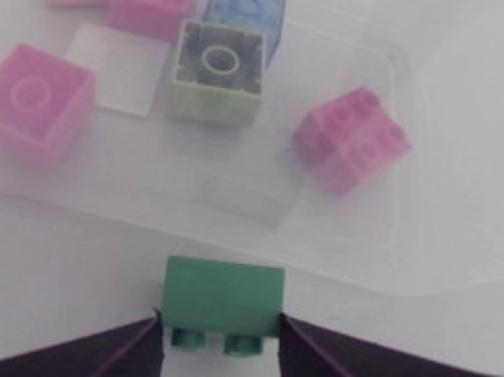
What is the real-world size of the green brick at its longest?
3 cm
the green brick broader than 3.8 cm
no
